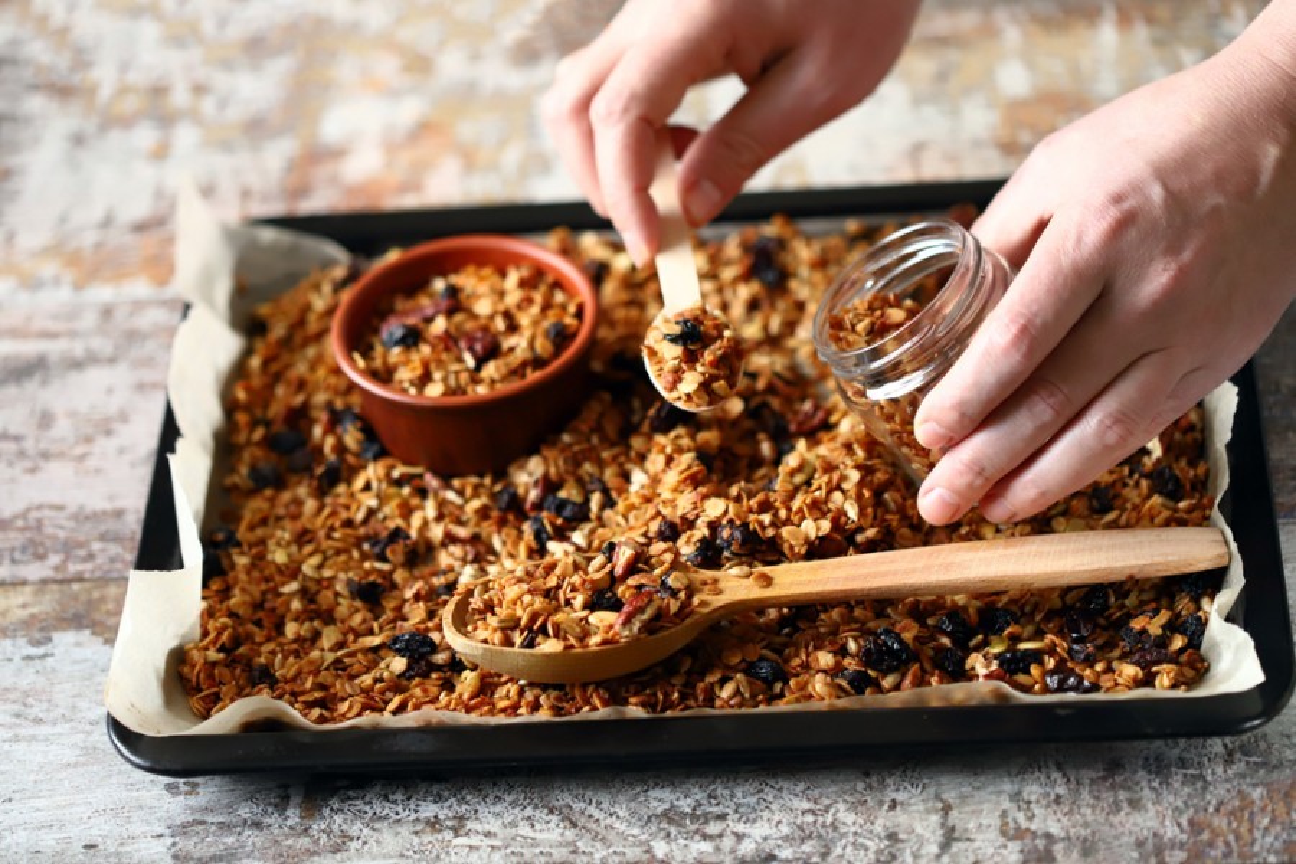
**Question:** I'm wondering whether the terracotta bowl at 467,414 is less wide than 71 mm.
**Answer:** no

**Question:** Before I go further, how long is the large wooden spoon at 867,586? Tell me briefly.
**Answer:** About 248 mm.

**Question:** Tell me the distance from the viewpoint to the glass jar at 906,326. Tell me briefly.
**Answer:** That's 681 mm.

